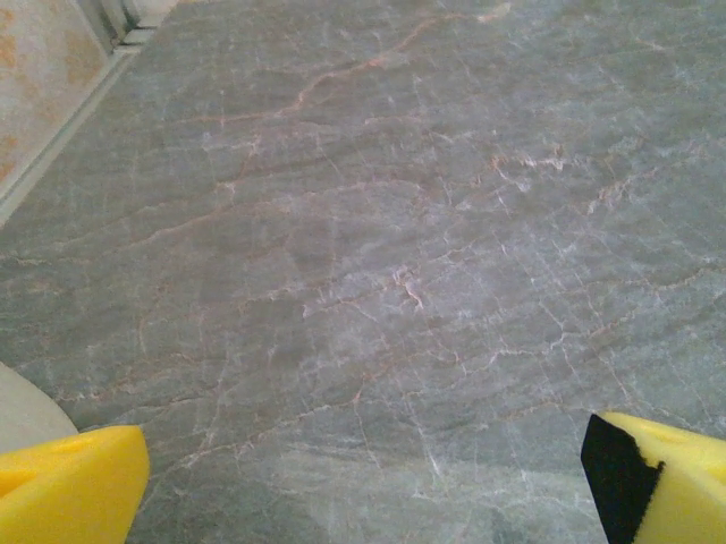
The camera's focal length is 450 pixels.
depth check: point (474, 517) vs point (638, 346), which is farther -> point (638, 346)
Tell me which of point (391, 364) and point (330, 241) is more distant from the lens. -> point (330, 241)
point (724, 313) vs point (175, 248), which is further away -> point (175, 248)
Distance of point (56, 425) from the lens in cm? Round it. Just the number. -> 17
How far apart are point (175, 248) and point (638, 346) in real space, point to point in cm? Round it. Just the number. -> 21
